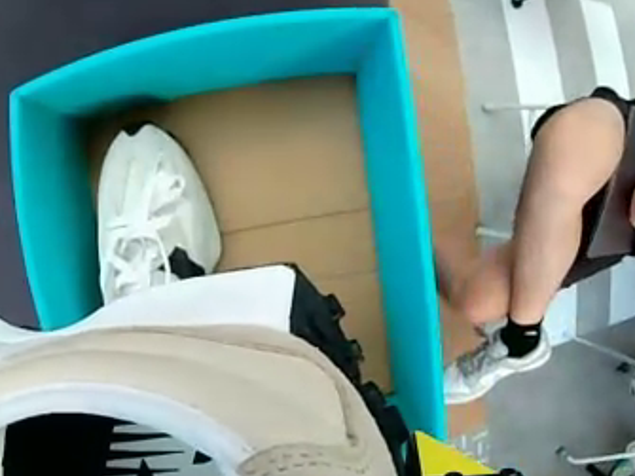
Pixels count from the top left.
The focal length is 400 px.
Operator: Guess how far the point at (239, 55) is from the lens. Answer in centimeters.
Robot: 29.8 centimeters, roughly.
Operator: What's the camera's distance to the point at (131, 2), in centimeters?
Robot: 35.7 centimeters, roughly.
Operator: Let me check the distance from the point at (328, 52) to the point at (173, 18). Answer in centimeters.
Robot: Looks like 19.1 centimeters.
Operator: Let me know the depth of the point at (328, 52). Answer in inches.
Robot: Roughly 12.6 inches from the viewpoint.
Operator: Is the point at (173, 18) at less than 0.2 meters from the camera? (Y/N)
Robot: N
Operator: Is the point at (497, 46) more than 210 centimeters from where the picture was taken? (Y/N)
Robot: N
